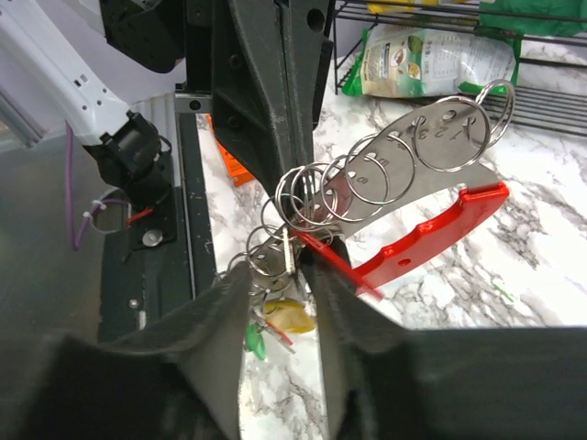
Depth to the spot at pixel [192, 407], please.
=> Somewhere near 6.1 centimeters.
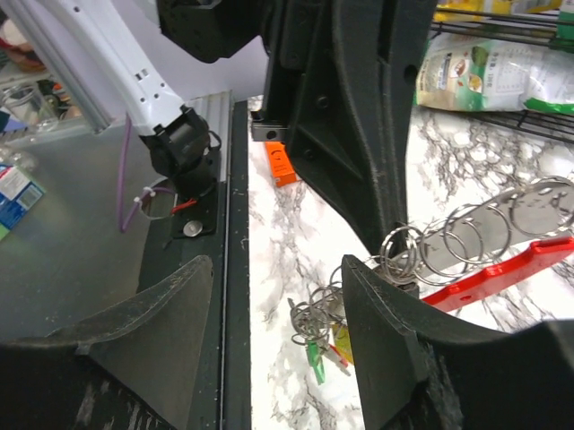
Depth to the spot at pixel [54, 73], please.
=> Somewhere near 67.7 centimeters.
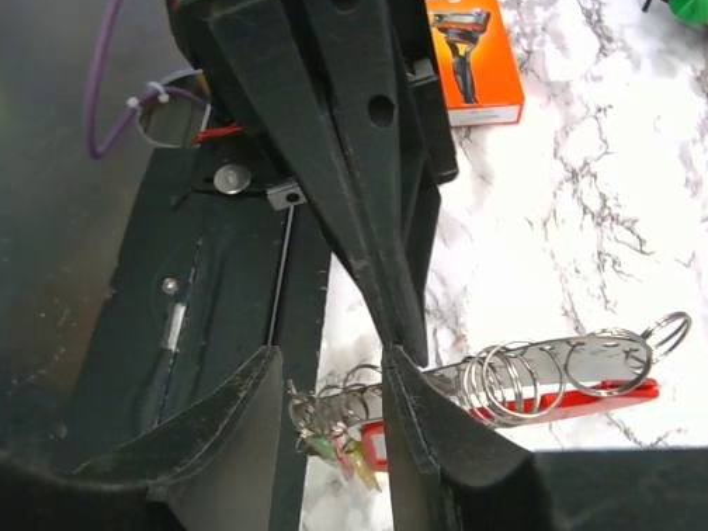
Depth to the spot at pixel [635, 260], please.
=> Somewhere near 38.7 centimeters.
